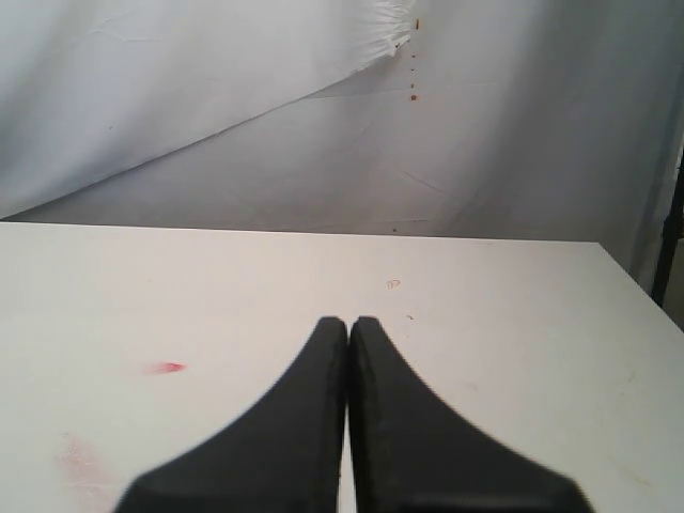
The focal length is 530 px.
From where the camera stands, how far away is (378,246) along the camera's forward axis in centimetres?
68.4

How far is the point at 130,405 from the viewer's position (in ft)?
1.355

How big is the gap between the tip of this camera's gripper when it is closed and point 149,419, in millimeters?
333

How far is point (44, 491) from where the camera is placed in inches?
13.42

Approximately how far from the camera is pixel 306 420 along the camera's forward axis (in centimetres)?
7.3

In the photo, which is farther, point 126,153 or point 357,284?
point 126,153

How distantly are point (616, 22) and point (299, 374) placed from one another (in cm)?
98.6

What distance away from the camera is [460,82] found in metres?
0.921

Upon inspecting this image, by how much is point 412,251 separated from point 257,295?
21.2 cm

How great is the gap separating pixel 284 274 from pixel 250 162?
1.393ft

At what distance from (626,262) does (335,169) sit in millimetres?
603

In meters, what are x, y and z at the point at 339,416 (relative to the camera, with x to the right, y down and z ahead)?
(0.000, 0.029, 0.084)

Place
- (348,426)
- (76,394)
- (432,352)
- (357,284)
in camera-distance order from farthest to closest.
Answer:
(357,284) > (432,352) > (76,394) > (348,426)

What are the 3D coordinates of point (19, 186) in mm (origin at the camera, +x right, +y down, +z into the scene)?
(-611, -93, 1012)

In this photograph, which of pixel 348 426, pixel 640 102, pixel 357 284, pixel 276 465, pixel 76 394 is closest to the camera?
pixel 276 465

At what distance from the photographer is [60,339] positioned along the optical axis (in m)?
0.491

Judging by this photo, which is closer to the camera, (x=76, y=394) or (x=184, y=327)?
(x=76, y=394)

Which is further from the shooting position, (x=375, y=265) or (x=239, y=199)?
(x=239, y=199)

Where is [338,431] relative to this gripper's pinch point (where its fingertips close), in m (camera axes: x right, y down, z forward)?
(-0.002, -0.006, -0.045)

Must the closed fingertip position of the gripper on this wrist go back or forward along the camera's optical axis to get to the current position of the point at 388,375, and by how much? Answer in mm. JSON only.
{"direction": "back", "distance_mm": 32}

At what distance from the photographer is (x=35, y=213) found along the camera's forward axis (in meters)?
1.036

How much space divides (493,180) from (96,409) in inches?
30.82

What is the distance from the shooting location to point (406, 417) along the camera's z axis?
0.075 metres

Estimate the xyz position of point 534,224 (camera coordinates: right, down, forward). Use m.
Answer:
(0.374, -0.020, 1.020)

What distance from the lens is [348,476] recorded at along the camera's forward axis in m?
0.354

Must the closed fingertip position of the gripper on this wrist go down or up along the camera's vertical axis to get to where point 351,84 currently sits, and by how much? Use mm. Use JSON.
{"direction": "up", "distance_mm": 298}

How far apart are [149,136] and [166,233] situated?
0.332 m
